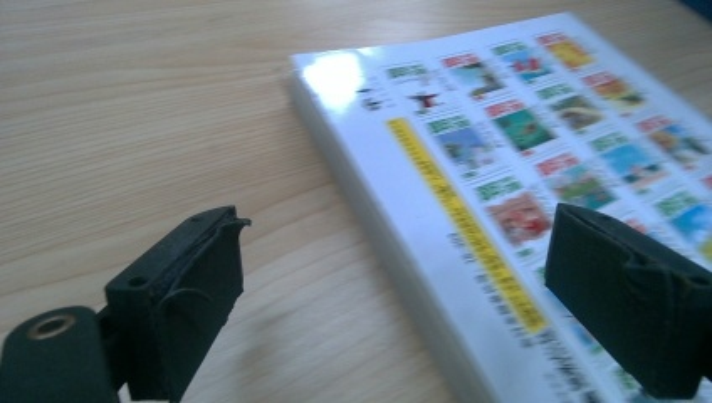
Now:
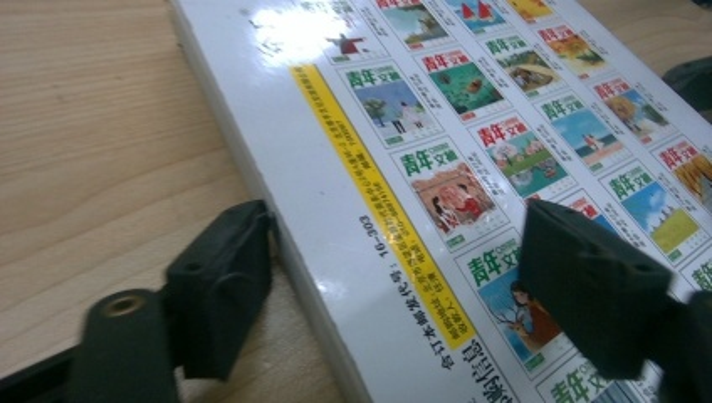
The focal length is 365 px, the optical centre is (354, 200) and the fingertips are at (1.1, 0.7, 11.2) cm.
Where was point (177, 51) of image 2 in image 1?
[289, 108]
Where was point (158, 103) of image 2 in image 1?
[280, 149]
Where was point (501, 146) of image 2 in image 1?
[558, 177]
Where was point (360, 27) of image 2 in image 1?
[433, 85]
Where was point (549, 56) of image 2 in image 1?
[594, 98]
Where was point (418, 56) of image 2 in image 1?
[482, 105]
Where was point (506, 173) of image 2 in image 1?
[564, 198]
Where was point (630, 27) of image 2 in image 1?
[667, 66]
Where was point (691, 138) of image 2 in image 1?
out of view
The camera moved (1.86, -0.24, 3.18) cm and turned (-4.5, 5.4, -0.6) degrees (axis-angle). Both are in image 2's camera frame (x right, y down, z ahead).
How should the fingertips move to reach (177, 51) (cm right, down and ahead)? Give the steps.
In image 1: (289, 108)
Lens distortion: small
With the camera's turn undone = (289, 108) rotated by (4.5, -5.4, 0.6) degrees = (252, 74)
Shift in x = 252 - 177 = 75 px
Pixels from centre = 252 - 354 = -102 px
Depth = (focal length · move right - pixels from centre · move ahead) / shift = (365 · 1.86 - (-102) · 3.18) / 75 = (678.9 - (-324.36)) / 75 = 1003.26 / 75 = 13.4 cm
Right of the camera = (x - centre x) · depth / focal length = (177 - 354) · 13.4 / 365 = -6.5 cm
Down from the camera = (y - centre y) · depth / focal length = (51 - 200) · 13.4 / 365 = -5.5 cm
From the fingertips = (right, down, depth) - fingertips = (-6.5, -5.5, 13.4) - (1.1, 0.7, 11.2) = (-7.6, -6.2, 2.2) cm
Between the fingers? no
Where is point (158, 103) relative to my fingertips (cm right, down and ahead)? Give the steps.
In image 1: (280, 149)
Lens distortion: small
With the camera's turn undone = (280, 149) rotated by (4.5, -5.4, 0.6) degrees = (243, 117)
Shift in x = 243 - 158 = 85 px
Pixels from centre = 243 - 354 = -111 px
Depth = (focal length · move right - pixels from centre · move ahead) / shift = (365 · 1.86 - (-111) · 3.18) / 85 = (678.9 - (-352.98)) / 85 = 1031.88 / 85 = 12.1 cm
Right of the camera = (x - centre x) · depth / focal length = (158 - 354) · 12.1 / 365 = -6.5 cm
Down from the camera = (y - centre y) · depth / focal length = (103 - 200) · 12.1 / 365 = -3.2 cm
From the fingertips = (right, down, depth) - fingertips = (-6.5, -3.2, 12.1) - (1.1, 0.7, 11.2) = (-7.6, -3.9, 0.9) cm
Between the fingers? no
